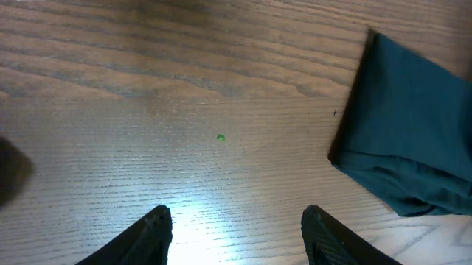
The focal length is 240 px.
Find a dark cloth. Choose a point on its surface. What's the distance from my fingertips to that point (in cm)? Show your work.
Where the fingertips would meet: pixel (235, 217), depth ~ 9.5 cm
Dark cloth: pixel (403, 150), depth ~ 28.3 cm
Ahead = object depth - fingertip depth = 28.3 - 9.5 = 18.8 cm
Right of the fingertips ~ 19.8 cm
Down from the fingertips ~ -1.2 cm
Total distance = sqrt(ahead**2 + right**2 + down**2) = sqrt(18.8**2 + 19.8**2 + (-1.2)**2) = 27.3 cm
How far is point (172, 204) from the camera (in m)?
0.222
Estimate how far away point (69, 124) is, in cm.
18.9
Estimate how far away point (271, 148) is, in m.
0.246
